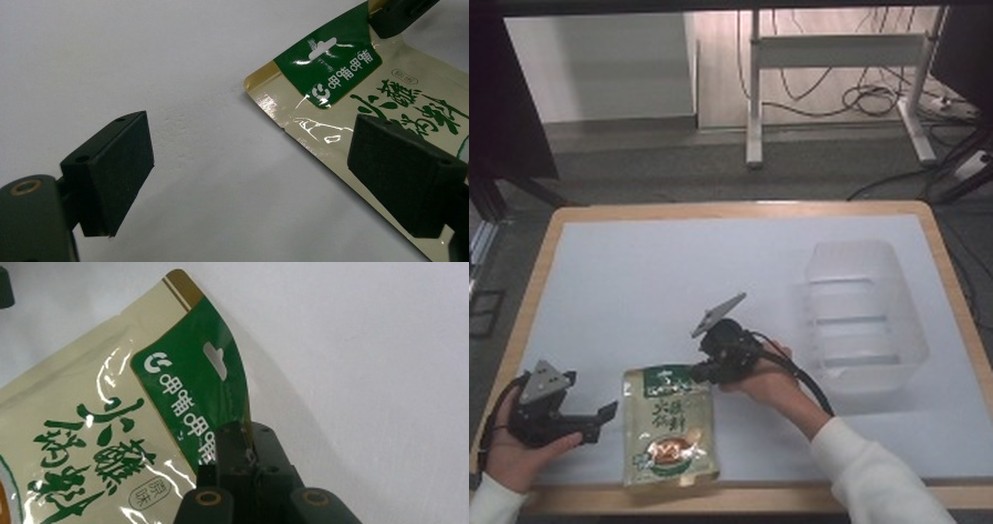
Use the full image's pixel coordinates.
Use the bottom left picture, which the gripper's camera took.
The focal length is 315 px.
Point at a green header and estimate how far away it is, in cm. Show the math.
Pixel: (199, 393)
Opposite edges: (157, 408), (241, 359)
Size in pixels = √((241 − 157)² + (408 − 359)²) = 97 px
Actual size ≈ 4.1 cm
Distance from the camera = focal length × actual size ÷ size in pixels = 315 × 4.1 ÷ 97 = 13.3 cm
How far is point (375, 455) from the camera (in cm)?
11.6
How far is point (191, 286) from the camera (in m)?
0.153
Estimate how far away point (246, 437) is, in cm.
9.7
